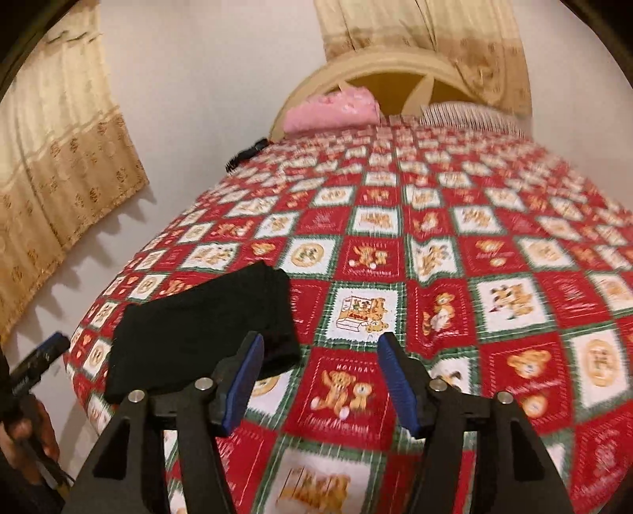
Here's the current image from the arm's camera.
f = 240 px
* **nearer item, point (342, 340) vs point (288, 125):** point (342, 340)
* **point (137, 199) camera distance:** 119 centimeters
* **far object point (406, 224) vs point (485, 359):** point (406, 224)
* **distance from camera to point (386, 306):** 26 centimeters
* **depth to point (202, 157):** 170 centimeters
